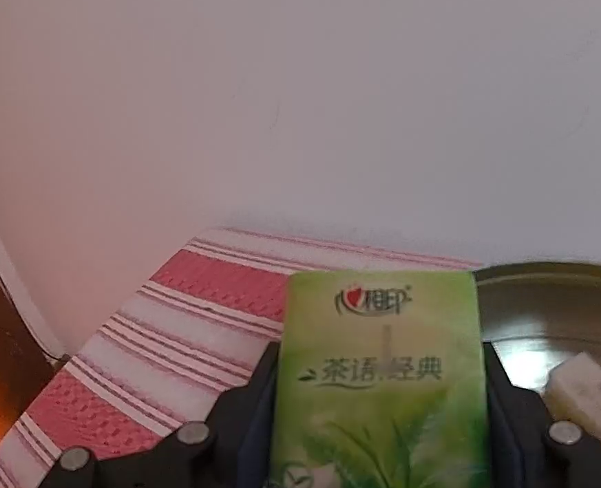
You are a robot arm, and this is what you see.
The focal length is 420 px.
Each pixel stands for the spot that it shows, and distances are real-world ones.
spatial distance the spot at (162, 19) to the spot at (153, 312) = 26.7cm
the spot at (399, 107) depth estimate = 28.7cm
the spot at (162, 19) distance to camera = 34.8cm
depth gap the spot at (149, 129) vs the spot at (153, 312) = 9.2cm
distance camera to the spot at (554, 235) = 27.5cm
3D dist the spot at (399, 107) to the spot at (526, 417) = 25.2cm
